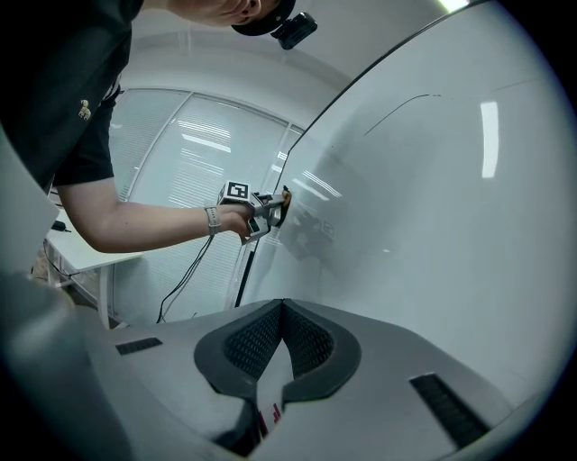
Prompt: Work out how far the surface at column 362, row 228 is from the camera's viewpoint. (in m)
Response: ~0.142 m

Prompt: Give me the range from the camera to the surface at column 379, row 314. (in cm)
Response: ~9.2 cm

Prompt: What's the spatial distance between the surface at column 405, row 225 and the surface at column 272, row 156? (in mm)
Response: ~1088 mm

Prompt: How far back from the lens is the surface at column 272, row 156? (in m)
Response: ~0.995 m

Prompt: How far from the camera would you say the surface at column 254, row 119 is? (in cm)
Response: ~92.6 cm

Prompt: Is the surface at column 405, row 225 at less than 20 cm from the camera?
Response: yep

